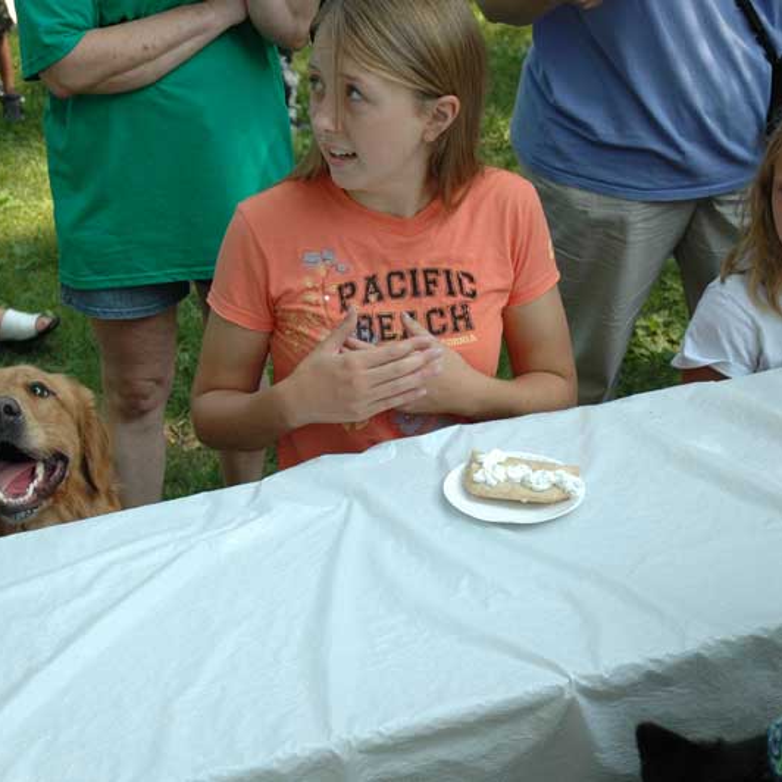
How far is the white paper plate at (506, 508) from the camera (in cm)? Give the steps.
Edges: (442, 481), (584, 497)
Real size ≈ 22.5 cm
Apparent size = √((584 - 442)² + (497 - 481)²) = 143 px
Focal length ≈ 1040 px
Depth = focal length × real size / apparent size = 1040 × 22.5 / 143 = 163.6 cm
